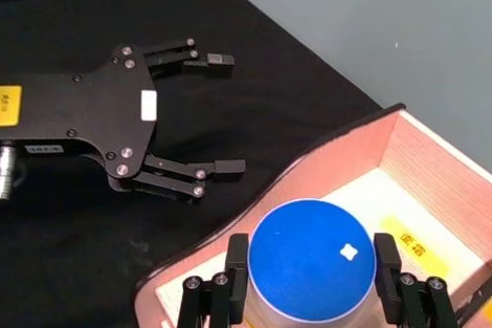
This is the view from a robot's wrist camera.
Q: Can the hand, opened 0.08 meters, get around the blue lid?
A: Yes.
